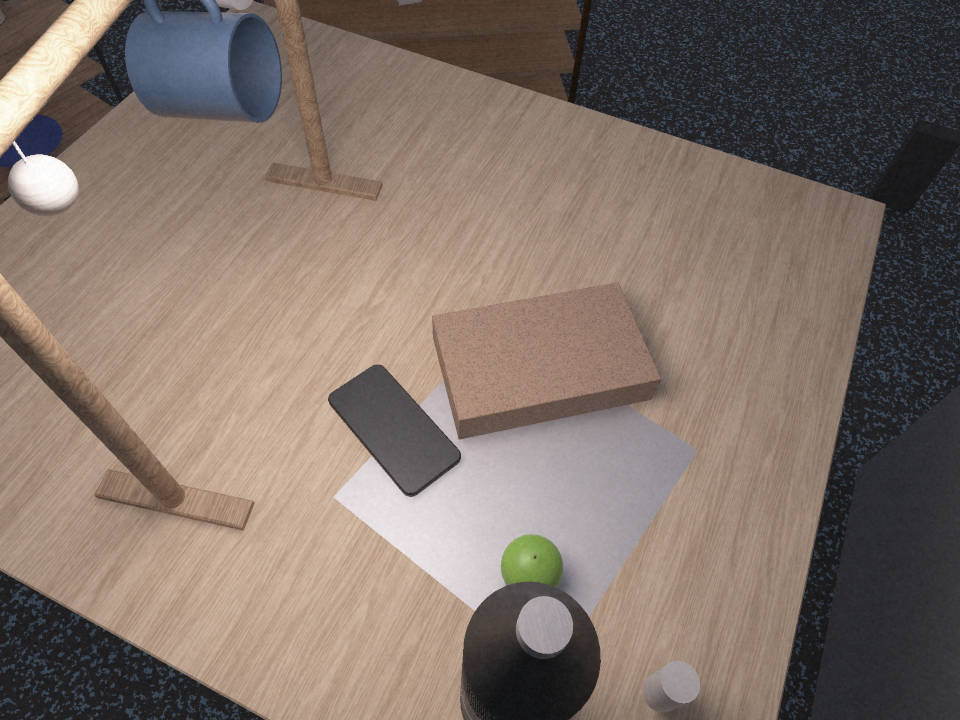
Prompt: Tell me the distance between the bottle at (528, 656) and the phone at (394, 430). (in inches)
Response: 16.3 inches

Prompt: Find the depth of the bottle at (528, 656). (in inches)
Response: 15.5 inches

Prompt: the spot at (499, 257) further than 20 inches from cam
Answer yes or no.
Response: yes

Prompt: Which of the box at (542, 359) and the cylinder at (671, 687) is the camera farther from?
Response: the box

